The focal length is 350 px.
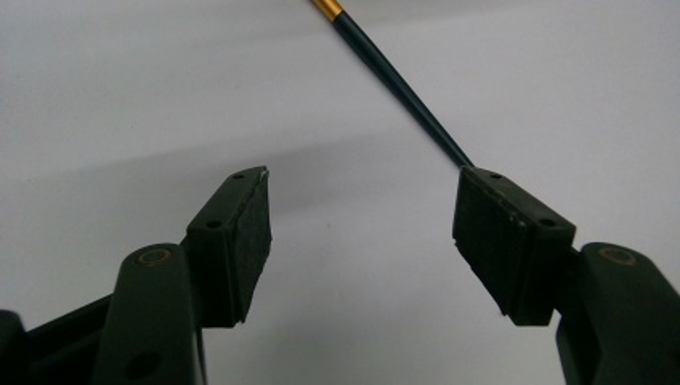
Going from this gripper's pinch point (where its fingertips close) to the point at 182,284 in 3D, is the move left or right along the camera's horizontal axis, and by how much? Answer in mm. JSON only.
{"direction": "left", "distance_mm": 39}

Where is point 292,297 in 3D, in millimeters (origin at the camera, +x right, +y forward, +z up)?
(-21, 151, -45)

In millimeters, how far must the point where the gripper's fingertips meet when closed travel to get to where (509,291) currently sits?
48

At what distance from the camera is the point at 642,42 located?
20.1 centimetres

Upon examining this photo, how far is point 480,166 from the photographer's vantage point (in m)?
0.174

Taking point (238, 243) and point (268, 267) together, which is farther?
point (268, 267)

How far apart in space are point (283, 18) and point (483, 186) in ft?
0.378

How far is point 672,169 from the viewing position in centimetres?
20.4

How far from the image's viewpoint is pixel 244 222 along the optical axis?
0.082 metres

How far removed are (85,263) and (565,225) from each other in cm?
15.8

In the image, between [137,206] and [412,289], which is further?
[412,289]

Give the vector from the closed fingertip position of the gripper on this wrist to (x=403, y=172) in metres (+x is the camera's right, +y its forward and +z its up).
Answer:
(0.020, 0.052, 0.011)

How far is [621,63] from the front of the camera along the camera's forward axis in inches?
7.76

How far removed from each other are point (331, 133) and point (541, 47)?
126 millimetres

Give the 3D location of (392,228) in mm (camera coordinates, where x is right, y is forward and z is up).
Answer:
(24, 162, -17)

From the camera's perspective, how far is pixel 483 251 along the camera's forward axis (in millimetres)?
91

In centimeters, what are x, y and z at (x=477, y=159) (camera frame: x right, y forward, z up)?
(6.8, 17.3, 1.7)

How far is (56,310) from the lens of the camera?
5.10 inches

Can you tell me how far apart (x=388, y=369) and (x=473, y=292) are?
55mm

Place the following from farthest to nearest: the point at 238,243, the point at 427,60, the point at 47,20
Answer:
1. the point at 427,60
2. the point at 47,20
3. the point at 238,243

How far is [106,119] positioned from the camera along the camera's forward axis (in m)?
0.135

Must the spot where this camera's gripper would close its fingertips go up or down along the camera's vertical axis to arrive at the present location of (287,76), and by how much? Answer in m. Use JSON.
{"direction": "up", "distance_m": 0.053}

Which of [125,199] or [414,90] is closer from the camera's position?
[125,199]

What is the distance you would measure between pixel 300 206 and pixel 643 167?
19.9 cm

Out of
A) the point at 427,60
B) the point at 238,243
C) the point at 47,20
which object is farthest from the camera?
the point at 427,60

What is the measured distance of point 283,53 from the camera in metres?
0.152

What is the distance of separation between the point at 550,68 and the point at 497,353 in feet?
0.499
